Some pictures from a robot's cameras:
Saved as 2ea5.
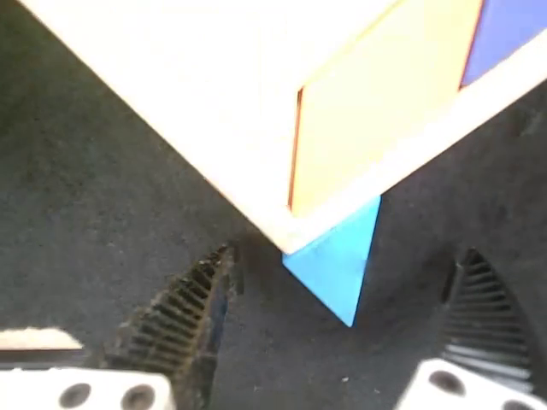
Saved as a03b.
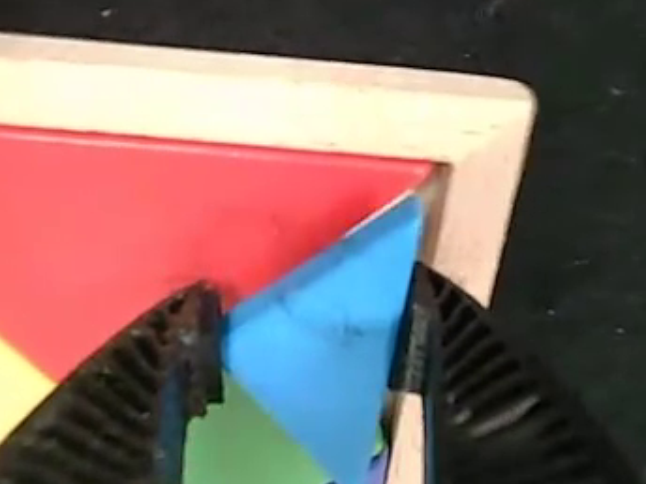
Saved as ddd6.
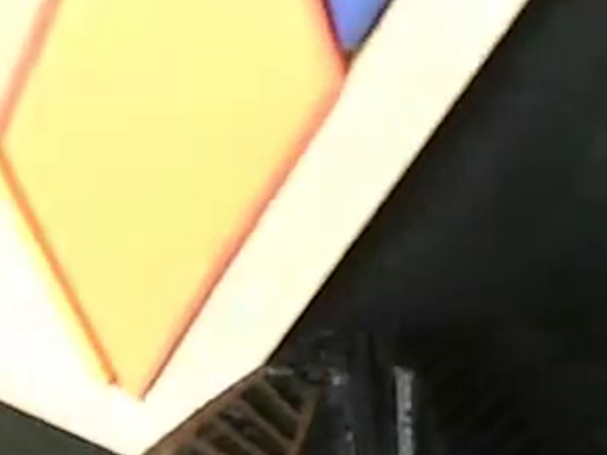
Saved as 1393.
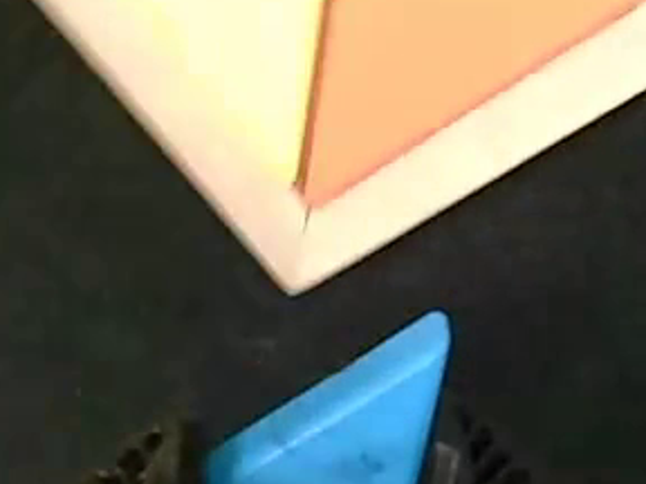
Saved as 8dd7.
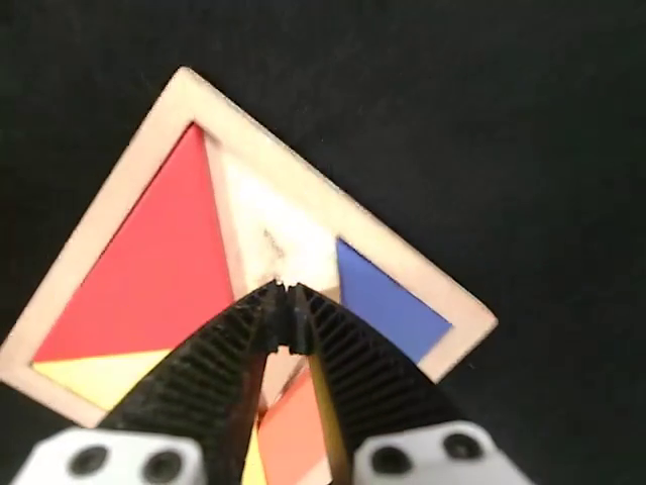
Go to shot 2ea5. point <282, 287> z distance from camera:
5.2 inches
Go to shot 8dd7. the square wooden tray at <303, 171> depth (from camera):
5.2 inches
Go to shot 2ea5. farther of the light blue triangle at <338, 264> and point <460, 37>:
The light blue triangle at <338, 264>
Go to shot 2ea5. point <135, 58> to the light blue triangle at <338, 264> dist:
3.3 inches
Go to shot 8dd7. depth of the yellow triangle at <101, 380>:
6.1 inches
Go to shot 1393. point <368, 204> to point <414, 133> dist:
0.5 inches
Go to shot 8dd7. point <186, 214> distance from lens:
5.3 inches
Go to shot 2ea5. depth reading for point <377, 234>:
4.8 inches
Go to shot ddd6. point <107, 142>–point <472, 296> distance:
1.8 inches
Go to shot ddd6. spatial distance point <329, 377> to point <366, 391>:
0.2 inches
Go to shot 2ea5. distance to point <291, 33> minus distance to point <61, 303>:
-1.7 inches
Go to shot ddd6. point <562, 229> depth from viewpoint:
4.0 inches
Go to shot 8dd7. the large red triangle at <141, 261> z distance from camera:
5.5 inches
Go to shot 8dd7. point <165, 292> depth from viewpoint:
5.6 inches
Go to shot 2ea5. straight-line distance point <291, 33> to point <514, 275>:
4.2 inches
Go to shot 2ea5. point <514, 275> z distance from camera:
5.1 inches
